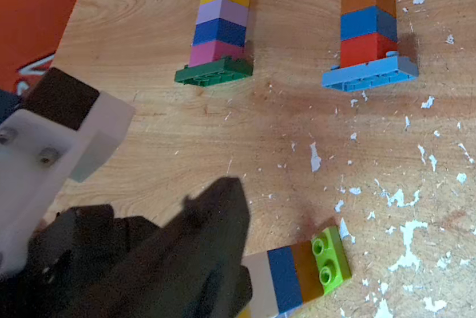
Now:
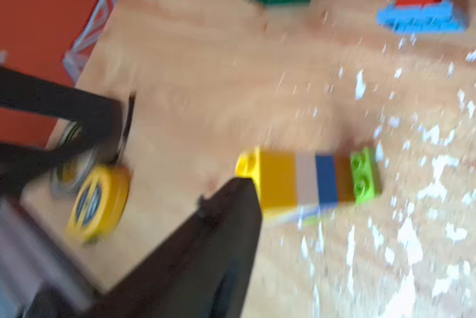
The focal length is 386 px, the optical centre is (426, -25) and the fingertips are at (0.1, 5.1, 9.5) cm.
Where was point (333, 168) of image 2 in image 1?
[293, 261]
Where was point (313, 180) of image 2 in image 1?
[269, 286]
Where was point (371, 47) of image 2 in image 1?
[321, 112]
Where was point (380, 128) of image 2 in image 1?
[341, 202]
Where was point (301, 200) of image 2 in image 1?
[260, 317]
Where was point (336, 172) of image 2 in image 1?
[297, 264]
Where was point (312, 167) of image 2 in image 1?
[267, 269]
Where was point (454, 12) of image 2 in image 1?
[402, 62]
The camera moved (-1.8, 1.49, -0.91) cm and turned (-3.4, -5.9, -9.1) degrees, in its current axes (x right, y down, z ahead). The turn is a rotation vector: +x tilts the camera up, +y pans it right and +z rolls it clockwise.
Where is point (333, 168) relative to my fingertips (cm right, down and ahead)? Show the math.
Same point in image 1: (293, 261)
Lens distortion: small
Corrected for the turn = (293, 261) rotated by (3.4, 5.9, 9.1) degrees = (302, 199)
Parallax in x = 302 - 333 = -31 px
Pixels from centre = 302 - 426 = -124 px
Depth = (focal length * move right - pixels from centre * move ahead) / parallax = (386 * (-1.8) - (-124) * (-0.91)) / (-31) = (-694.8 - 112.84) / (-31) = -807.64 / (-31) = 26.1 cm
Right of the camera: about -6.3 cm
Down from the camera: about 12.2 cm
Offset = (right, down, depth) - fingertips = (-6.3, 12.2, 26.1) - (0.1, 5.1, 9.5) = (-6.4, 7.1, 16.6) cm
Between the fingers? no
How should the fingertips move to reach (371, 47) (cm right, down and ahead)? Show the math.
Same point in image 1: (321, 112)
Lens distortion: small, but non-square pixels can throw off triangulation
Depth: about 33.6 cm
Right of the camera: about -4.8 cm
Down from the camera: about 5.8 cm
Offset = (right, down, depth) - fingertips = (-4.8, 5.8, 33.6) - (0.1, 5.1, 9.5) = (-4.9, 0.7, 24.1) cm
Between the fingers? no
